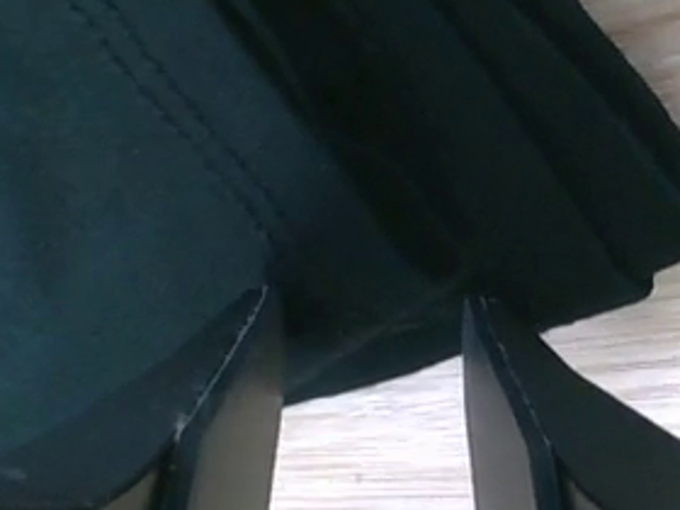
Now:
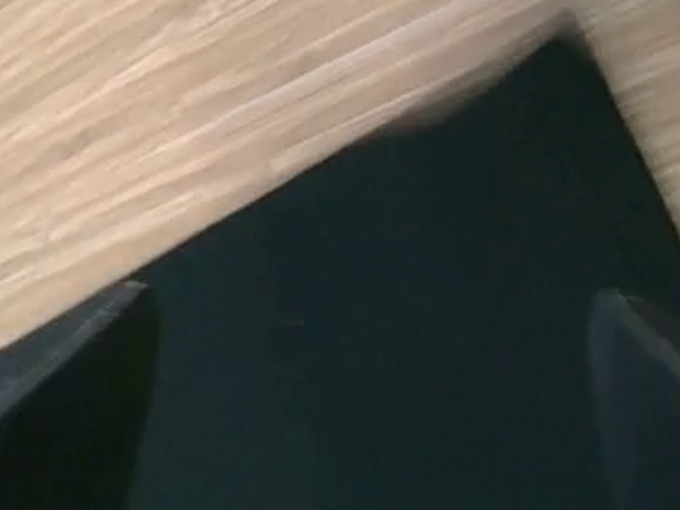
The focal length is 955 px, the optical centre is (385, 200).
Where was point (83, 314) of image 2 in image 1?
on the gripper
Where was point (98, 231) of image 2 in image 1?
out of view
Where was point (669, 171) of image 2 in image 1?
out of view
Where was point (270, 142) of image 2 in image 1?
out of view
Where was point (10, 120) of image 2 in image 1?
out of view
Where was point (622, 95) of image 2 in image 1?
out of view
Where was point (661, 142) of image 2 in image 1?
out of view
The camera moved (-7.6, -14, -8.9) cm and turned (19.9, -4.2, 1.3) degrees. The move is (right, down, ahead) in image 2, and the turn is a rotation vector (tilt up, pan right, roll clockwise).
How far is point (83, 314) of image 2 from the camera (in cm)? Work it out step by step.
Same point in image 1: it moves with the camera, so can't triangulate
Depth by eye ≈ 12.7 cm
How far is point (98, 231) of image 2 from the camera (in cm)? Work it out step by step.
Same point in image 1: out of view, so can't triangulate
Depth by eye ≈ 31.2 cm
